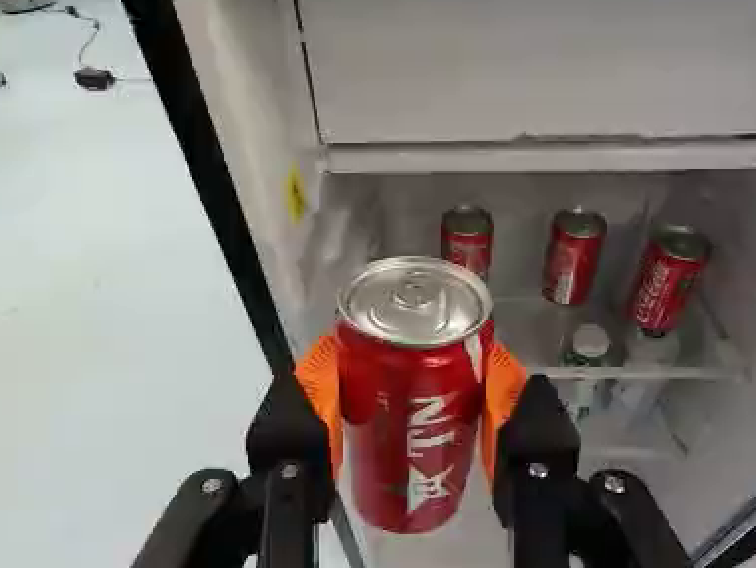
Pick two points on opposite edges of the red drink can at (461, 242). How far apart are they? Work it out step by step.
Real size ~ 5.5 cm
Edges: (441, 242), (491, 242)
Apparent size = 491 - 441 = 50 px
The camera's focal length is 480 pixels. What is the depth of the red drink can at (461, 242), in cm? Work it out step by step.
Depth = focal length * real size / apparent size = 480 * 5.5 / 50 = 52.8 cm
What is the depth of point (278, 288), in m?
0.30
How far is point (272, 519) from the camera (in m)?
0.11
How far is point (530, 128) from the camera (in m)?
0.30
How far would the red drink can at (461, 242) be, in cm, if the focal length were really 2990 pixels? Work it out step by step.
Depth = focal length * real size / apparent size = 2990 * 5.5 / 50 = 328.9 cm
